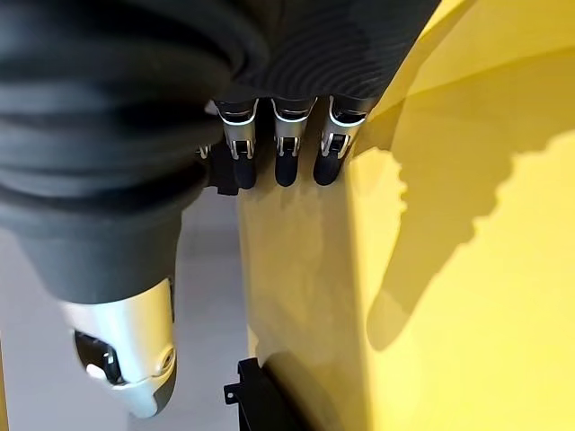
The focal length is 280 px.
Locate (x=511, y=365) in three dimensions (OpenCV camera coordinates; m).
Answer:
(0.055, 0.032, 0.066)

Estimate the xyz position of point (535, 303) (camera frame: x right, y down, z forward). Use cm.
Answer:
(5.6, 1.6, 6.0)

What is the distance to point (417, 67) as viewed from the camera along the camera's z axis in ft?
0.278

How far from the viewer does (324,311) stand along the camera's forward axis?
15.6 cm

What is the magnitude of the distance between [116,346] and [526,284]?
0.092 m

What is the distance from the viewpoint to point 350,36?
2.56 inches

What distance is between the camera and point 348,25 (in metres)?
0.062

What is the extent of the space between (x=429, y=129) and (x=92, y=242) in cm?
9.0

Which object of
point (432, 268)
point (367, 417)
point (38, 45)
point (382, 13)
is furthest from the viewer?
point (367, 417)

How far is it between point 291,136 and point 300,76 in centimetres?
6.0

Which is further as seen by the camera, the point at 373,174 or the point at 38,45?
the point at 373,174

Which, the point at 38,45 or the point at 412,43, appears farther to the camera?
the point at 412,43

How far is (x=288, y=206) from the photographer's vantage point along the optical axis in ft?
0.637

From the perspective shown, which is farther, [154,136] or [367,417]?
[367,417]

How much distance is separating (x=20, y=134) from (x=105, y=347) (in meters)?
0.047

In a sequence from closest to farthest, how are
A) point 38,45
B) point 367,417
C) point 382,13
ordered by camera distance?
point 38,45 → point 382,13 → point 367,417

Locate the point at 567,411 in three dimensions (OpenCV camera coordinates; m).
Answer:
(0.058, 0.036, 0.055)

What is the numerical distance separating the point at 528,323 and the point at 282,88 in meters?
0.083

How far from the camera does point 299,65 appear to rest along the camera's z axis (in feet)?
0.240

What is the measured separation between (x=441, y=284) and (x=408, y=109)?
0.054m

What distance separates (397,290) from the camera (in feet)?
0.331

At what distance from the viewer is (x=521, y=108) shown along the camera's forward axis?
0.199 feet

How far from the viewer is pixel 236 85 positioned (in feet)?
0.281
